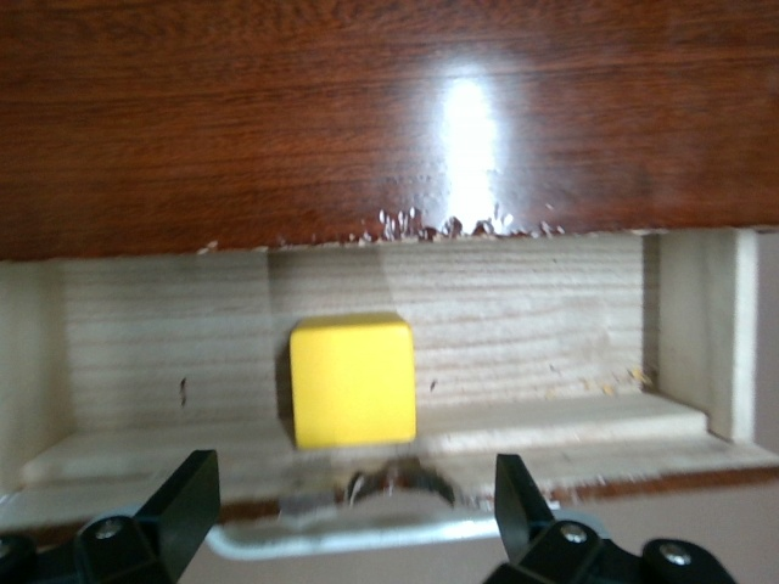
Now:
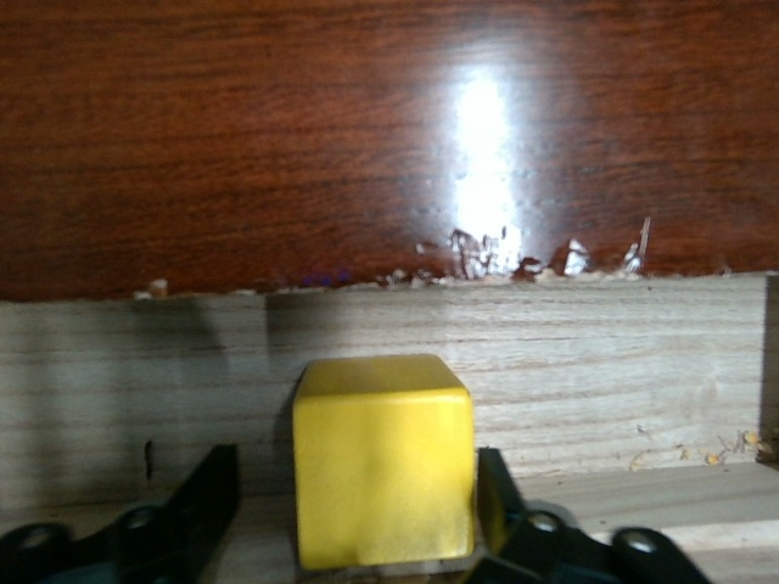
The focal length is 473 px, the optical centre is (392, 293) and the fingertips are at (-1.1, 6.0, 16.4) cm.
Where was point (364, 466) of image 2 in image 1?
[340, 376]
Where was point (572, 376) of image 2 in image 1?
[499, 327]
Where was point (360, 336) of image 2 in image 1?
[339, 298]
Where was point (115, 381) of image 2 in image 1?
[158, 334]
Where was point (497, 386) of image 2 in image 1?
[441, 335]
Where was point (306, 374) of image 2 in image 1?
[298, 324]
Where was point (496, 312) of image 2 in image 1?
[439, 279]
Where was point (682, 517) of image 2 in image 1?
[571, 422]
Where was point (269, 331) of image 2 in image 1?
[271, 295]
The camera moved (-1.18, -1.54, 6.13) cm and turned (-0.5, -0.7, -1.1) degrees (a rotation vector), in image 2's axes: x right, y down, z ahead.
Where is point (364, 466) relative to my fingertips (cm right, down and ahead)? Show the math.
Match in image 1: (340, 376)
Lens distortion: small
With the camera's turn undone = (340, 376) rotated by (0.5, 0.7, 1.1) degrees = (344, 371)
Shift in y = 371 - 466 = -95 px
Pixels from centre = 371 - 293 = 78 px
Depth = (focal length · move down - pixels from centre · move ahead) / shift = (473 · (-1.54) - 78 · 6.13) / (-95) = (-728.42 - 478.14) / (-95) = -1206.56 / (-95) = 12.7 cm
Right of the camera = (x - centre x) · depth / focal length = (364 - 392) · 12.7 / 473 = -0.8 cm
Down from the camera = (y - centre y) · depth / focal length = (466 - 293) · 12.7 / 473 = 4.6 cm
From the fingertips = (right, down, depth) - fingertips = (-0.8, 4.6, 12.7) - (-1.1, 6.0, 16.4) = (0.3, -1.4, -3.7) cm
Between the fingers? maybe
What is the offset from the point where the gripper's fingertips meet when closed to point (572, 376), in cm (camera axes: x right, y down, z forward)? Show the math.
Match in image 1: (499, 327)
Lens distortion: small
With the camera's turn undone = (499, 327) rotated by (0.5, 0.7, 1.1) degrees = (504, 325)
Shift in x = 504 - 572 = -68 px
Pixels from centre = 504 - 392 = 112 px
Depth = (focal length · move right - pixels from centre · move ahead) / shift = (473 · (-1.18) - 112 · 6.13) / (-68) = (-558.14 - 686.56) / (-68) = -1244.7 / (-68) = 18.3 cm
Right of the camera = (x - centre x) · depth / focal length = (572 - 392) · 18.3 / 473 = 7.0 cm
Down from the camera = (y - centre y) · depth / focal length = (376 - 293) · 18.3 / 473 = 3.2 cm
From the fingertips = (right, down, depth) - fingertips = (7.0, 3.2, 18.3) - (-1.1, 6.0, 16.4) = (8.1, -2.8, 1.9) cm
Between the fingers? no
